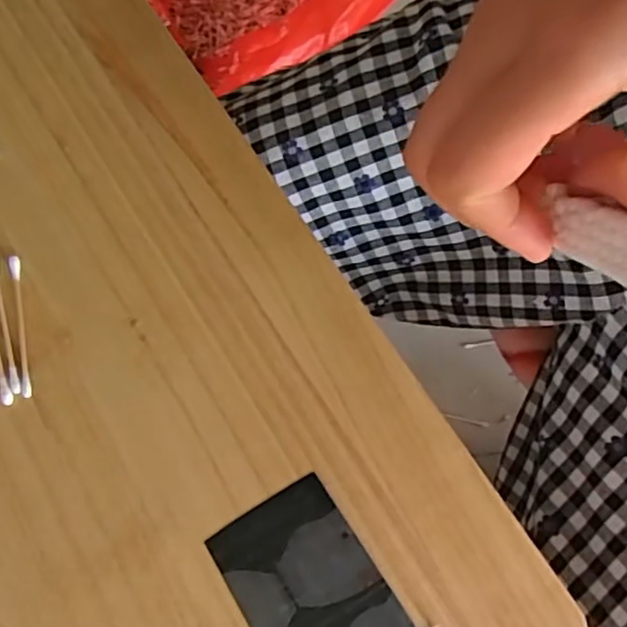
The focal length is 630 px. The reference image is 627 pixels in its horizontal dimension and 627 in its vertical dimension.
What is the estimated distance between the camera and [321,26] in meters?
0.815

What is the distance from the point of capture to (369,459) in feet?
0.958

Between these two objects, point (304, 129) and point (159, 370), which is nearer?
point (159, 370)

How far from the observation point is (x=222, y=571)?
277 millimetres

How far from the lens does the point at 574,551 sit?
1.092 feet

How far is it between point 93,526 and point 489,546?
179 mm

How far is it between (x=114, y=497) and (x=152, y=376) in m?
0.059

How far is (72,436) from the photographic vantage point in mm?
286

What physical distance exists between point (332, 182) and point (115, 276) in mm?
130

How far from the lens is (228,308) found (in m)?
0.307

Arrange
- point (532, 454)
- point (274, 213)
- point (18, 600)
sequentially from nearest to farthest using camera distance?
point (18, 600), point (274, 213), point (532, 454)

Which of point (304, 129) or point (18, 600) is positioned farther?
point (304, 129)

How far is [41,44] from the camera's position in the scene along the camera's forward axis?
341 mm

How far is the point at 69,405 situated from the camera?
29.0 cm

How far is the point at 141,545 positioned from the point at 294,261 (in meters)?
0.152

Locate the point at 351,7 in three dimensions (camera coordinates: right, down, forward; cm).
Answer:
(4.6, -38.5, 81.2)

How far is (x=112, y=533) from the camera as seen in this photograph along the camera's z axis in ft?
0.907

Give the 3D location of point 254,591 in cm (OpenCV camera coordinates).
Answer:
(-2.7, 12.4, 27.5)

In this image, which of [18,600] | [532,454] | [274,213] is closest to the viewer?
[18,600]

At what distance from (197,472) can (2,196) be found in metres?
0.175

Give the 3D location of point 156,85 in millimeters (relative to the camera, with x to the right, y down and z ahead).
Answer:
(-85, -123, 337)

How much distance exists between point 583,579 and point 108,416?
0.827 ft
